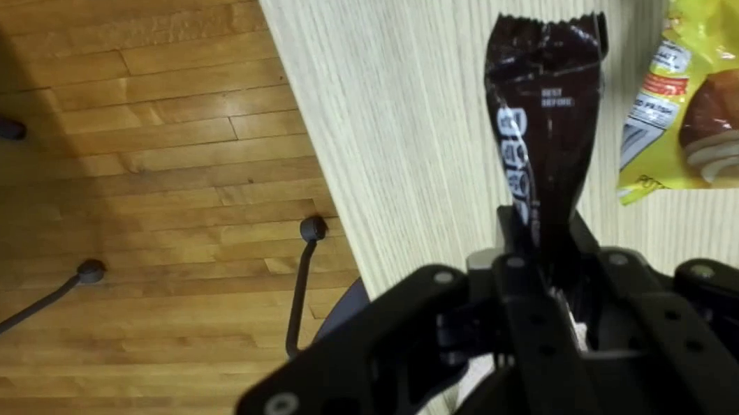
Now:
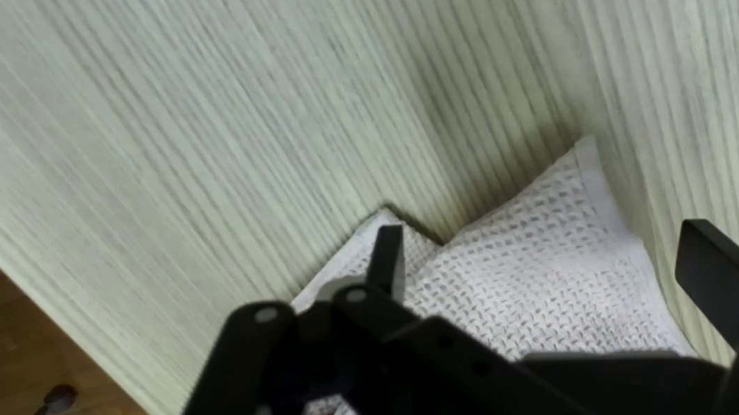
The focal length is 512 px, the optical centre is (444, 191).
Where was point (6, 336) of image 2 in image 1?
[50, 210]
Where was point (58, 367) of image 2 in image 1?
[92, 248]
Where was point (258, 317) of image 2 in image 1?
on the gripper
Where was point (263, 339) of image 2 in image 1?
on the gripper
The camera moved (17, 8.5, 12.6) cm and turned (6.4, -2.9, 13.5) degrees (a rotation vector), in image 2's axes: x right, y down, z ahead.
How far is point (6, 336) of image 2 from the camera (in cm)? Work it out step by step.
Match in image 1: (50, 210)
Lens distortion: small
With the camera's turn undone = (50, 210) rotated by (-6.4, 2.9, -13.5) degrees = (104, 353)
Shift in x = 104 - 6 = 98 px
Pixels from centre = 104 - 444 = -340 px
Depth = (focal length * move right - pixels from centre * move ahead) / shift = (512 * 17 - (-340) * 12.6) / 98 = (8704 - (-4284)) / 98 = 12988 / 98 = 132.5 cm
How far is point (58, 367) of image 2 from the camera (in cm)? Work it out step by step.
Match in image 1: (92, 248)
Lens distortion: small
With the camera's turn undone = (92, 248) rotated by (-6.4, 2.9, -13.5) degrees = (149, 382)
Shift in x = 149 - 58 = 91 px
Pixels from centre = 149 - 444 = -295 px
Depth = (focal length * move right - pixels from centre * move ahead) / shift = (512 * 17 - (-295) * 12.6) / 91 = (8704 - (-3717)) / 91 = 12421 / 91 = 136.5 cm
